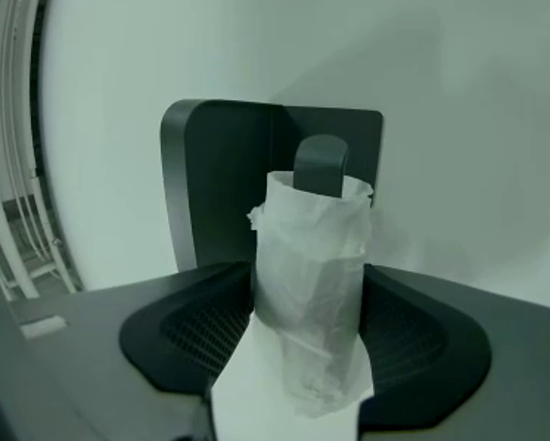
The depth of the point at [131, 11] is 199 mm.
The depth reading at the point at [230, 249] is 143 mm.
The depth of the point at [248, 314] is 108 mm.
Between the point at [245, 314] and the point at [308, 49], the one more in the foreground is the point at [245, 314].
